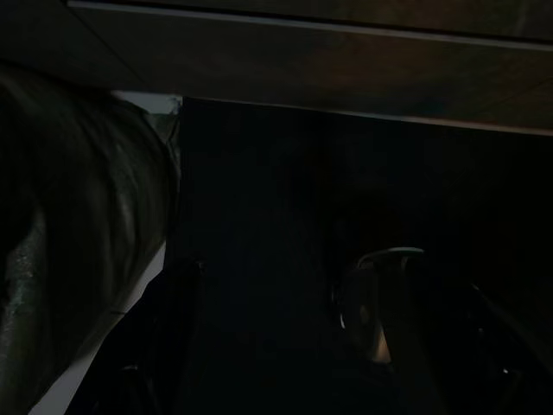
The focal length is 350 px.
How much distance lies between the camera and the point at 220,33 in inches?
13.47

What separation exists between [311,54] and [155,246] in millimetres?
442

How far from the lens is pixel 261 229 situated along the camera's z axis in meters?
0.668

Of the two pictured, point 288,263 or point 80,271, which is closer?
point 80,271

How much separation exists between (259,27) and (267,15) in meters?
0.023

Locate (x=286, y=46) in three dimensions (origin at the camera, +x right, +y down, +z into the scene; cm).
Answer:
(0.7, -15.9, 35.9)

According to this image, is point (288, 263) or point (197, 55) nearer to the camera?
point (197, 55)

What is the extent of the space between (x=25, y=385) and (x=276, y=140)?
498 millimetres

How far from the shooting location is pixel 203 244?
2.211 feet

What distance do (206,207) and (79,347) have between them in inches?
11.82

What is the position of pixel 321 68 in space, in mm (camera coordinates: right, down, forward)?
(50, -157, 415)

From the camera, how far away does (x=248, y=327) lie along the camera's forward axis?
2.216 ft

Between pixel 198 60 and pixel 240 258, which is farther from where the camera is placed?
pixel 240 258

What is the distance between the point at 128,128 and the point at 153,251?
0.227 meters

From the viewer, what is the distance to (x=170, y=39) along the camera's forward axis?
14.38 inches

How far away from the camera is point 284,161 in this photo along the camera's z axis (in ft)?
2.170

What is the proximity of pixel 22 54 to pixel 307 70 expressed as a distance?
352 mm

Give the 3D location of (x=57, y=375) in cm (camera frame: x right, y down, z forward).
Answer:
(-28.7, 22.5, 45.3)

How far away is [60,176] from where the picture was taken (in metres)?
0.410

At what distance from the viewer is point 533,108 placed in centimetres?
48.9

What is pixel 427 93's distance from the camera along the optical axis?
47.0 cm
